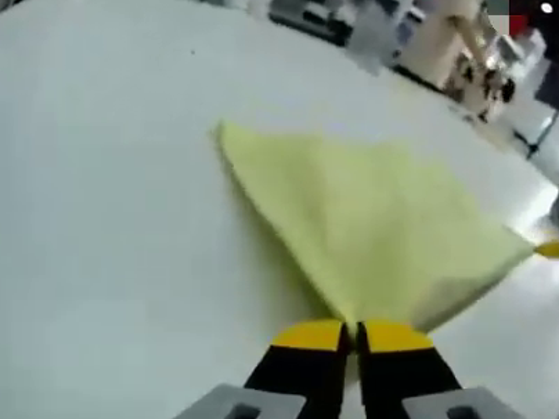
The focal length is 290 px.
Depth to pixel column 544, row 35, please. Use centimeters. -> 289.7 centimeters
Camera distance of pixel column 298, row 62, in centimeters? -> 57.5 centimeters
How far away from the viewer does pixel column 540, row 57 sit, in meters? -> 3.237 meters
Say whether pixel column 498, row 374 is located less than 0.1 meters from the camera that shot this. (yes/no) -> No
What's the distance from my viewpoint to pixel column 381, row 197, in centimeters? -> 26.9 centimeters
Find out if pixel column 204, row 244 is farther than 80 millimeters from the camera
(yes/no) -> Yes
